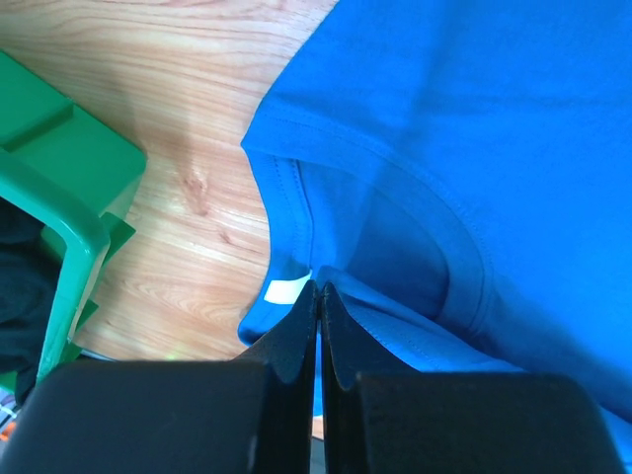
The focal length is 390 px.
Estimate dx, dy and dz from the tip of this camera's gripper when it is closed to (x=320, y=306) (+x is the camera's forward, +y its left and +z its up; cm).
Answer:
(-2.9, 0.0, 0.0)

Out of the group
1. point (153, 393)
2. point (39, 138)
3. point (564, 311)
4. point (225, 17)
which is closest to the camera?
point (153, 393)

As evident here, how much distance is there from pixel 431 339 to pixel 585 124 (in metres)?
0.111

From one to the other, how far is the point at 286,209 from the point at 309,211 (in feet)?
0.036

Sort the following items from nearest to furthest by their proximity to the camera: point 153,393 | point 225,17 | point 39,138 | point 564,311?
point 153,393, point 225,17, point 39,138, point 564,311

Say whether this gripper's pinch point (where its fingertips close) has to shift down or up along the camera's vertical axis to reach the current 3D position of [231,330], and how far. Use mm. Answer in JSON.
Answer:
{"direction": "down", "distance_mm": 48}

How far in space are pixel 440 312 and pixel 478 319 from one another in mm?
20

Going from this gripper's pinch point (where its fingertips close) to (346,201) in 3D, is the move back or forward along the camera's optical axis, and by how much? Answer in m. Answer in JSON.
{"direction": "forward", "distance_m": 0.029}

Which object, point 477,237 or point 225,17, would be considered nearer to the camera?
point 225,17

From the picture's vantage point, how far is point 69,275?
0.165m

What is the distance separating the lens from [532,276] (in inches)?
7.04

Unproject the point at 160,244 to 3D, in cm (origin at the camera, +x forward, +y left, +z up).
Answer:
(24.1, 10.2, -0.3)

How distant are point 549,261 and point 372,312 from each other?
3.24 inches

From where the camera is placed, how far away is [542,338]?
20.3 cm

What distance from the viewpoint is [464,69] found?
12.5cm

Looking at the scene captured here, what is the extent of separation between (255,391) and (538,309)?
0.646 feet

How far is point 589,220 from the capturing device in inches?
5.97

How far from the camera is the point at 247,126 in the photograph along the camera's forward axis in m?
0.163

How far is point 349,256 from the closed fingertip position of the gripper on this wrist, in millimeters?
56

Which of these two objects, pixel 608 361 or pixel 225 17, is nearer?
pixel 225 17

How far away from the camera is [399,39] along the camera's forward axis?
124 mm

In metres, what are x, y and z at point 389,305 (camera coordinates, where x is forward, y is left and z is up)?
(0.187, -0.032, -0.032)

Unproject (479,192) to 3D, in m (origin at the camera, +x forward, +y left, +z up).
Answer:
(0.157, -0.064, 0.020)

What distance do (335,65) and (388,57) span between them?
0.74 inches

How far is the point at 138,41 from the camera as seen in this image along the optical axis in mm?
151

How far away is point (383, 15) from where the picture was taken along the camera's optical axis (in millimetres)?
120

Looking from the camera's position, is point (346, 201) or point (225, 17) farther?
point (346, 201)
